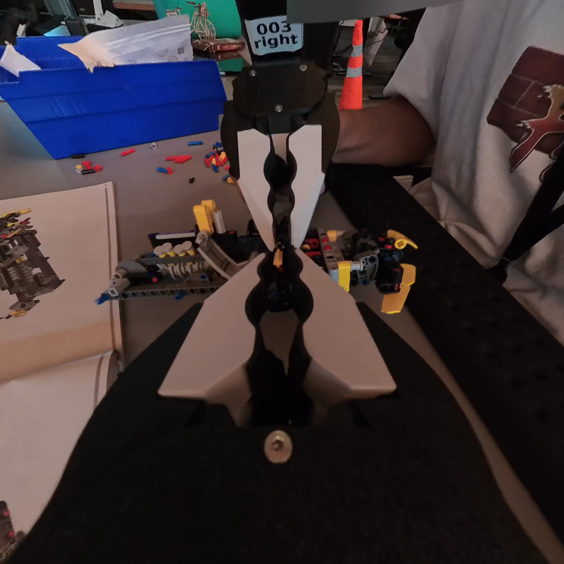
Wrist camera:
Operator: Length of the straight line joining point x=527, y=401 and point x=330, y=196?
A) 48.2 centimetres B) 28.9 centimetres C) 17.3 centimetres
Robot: B)
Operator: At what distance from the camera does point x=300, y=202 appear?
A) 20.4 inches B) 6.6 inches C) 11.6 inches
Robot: B)
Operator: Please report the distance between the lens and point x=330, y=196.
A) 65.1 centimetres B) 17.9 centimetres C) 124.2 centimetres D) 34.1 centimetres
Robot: D)
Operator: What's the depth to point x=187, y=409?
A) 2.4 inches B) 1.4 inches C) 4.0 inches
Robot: A)
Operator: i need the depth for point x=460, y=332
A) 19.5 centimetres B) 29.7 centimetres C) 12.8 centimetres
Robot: A)
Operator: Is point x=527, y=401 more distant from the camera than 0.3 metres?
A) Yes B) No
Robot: B)
